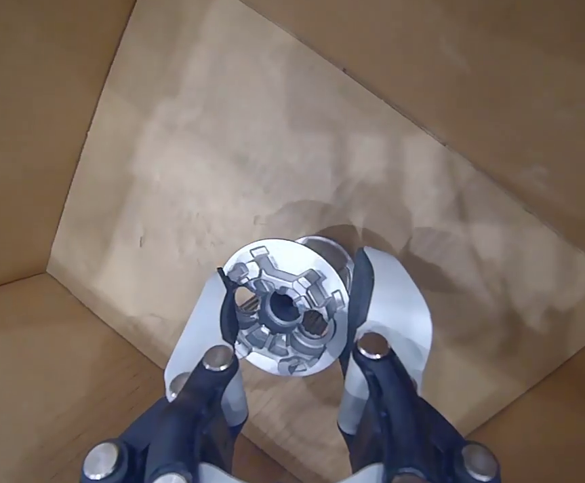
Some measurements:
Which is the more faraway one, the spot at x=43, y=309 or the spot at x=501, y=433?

spot at x=43, y=309

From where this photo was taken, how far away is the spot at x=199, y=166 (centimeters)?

18.9

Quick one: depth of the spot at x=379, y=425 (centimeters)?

6.8

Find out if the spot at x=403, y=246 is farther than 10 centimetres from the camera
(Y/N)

Y

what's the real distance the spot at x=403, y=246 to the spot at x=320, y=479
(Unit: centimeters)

16.6

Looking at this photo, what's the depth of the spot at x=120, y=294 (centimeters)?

22.6

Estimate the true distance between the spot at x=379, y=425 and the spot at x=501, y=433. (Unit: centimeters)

13.7

